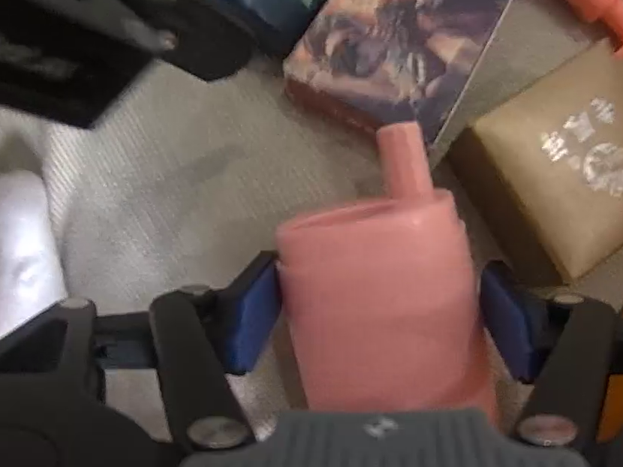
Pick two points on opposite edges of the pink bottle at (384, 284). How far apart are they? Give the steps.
Physical size ≈ 4.5 cm
Edges: (282, 304), (475, 268)
Size in the image = sqrt((475 - 282)^2 + (304 - 268)^2) = 196 px
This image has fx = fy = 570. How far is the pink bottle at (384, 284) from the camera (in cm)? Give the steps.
Distance from the camera = focal length * physical size / size in the image = 570 * 4.5 / 196 = 13.1 cm
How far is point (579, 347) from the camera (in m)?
0.081
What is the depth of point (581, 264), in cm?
16.3
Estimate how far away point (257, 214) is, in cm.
20.9
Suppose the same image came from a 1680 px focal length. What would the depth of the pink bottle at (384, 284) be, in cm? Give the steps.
Distance from the camera = focal length * physical size / size in the image = 1680 * 4.5 / 196 = 38.6 cm
